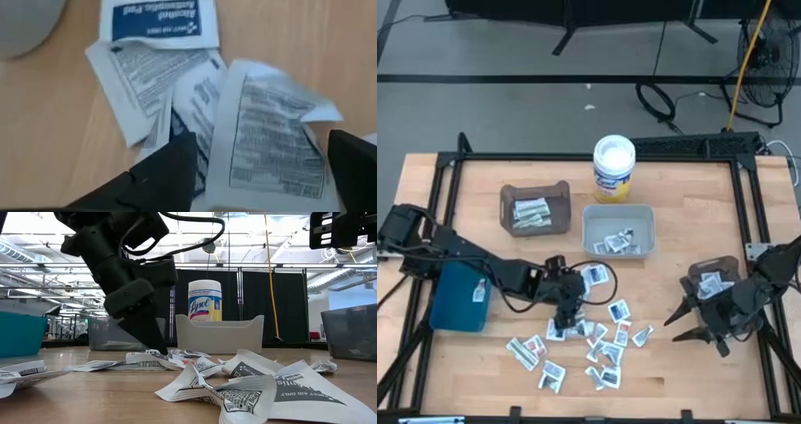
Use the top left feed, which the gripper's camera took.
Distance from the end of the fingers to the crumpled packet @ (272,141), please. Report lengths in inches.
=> The straight-line distance between the gripper tips and the crumpled packet @ (272,141) is 0.2 in.
